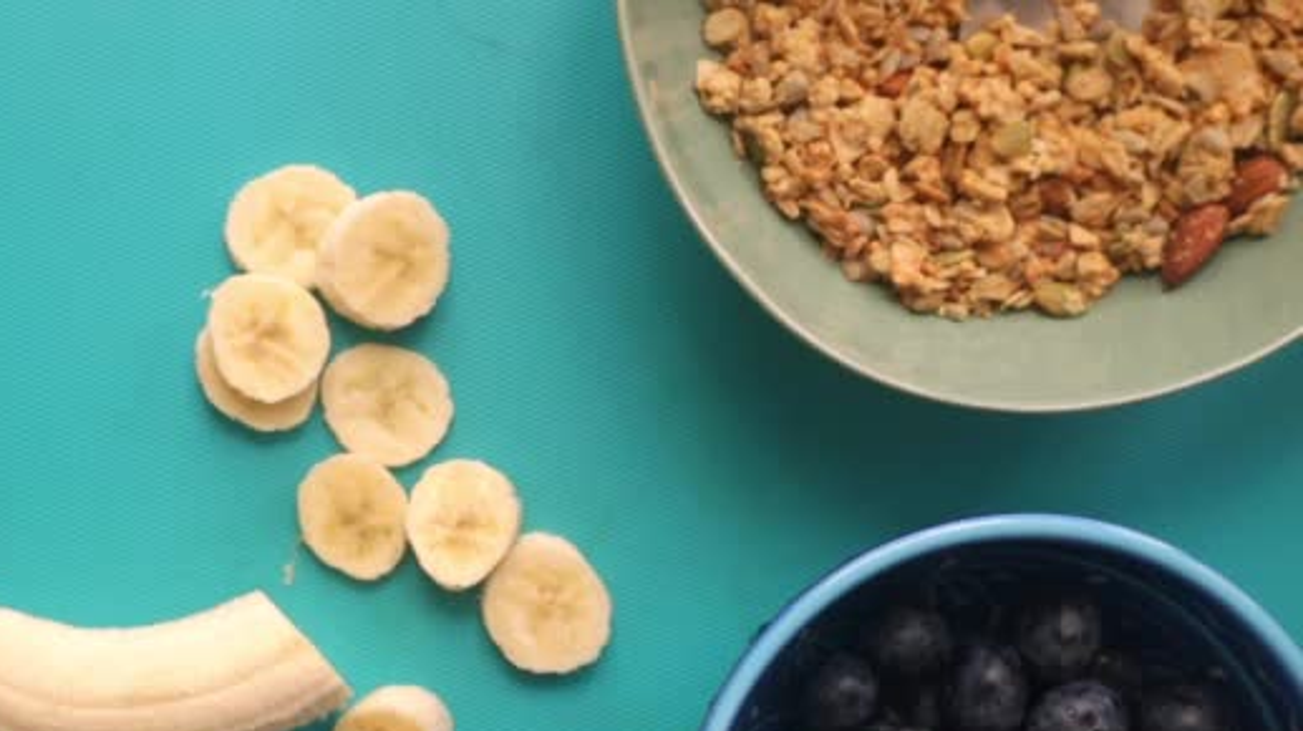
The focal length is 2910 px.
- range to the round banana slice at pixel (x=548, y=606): 58.8 cm
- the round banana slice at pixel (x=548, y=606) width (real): 2.9 cm
